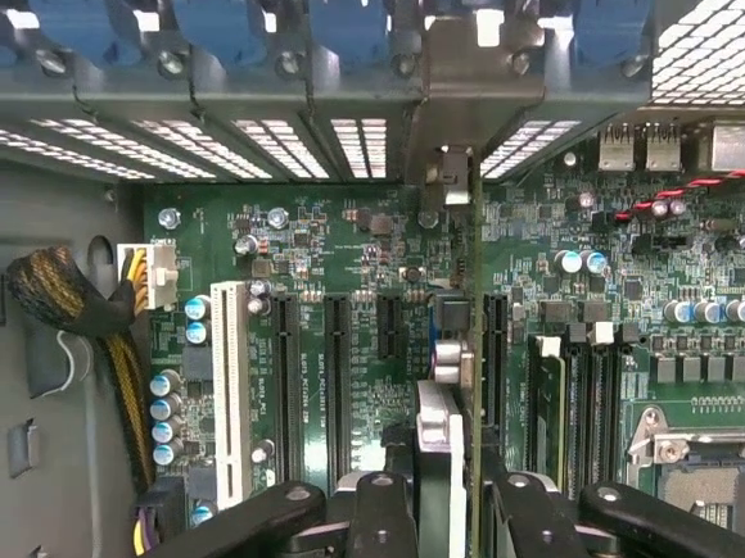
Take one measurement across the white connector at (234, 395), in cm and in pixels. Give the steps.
Physical size ≈ 1.3 cm
Endpoints: (213, 395), (248, 395)
Size in the image = 248 - 213 = 35 px
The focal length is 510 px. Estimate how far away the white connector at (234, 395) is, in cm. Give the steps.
Depth = focal length · physical size / size in the image = 510 · 1.3 / 35 = 18.9 cm
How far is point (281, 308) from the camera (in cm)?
19.1
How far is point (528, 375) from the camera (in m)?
0.205
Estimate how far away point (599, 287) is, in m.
0.204
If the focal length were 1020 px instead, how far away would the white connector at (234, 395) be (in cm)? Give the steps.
Depth = focal length · physical size / size in the image = 1020 · 1.3 / 35 = 37.9 cm
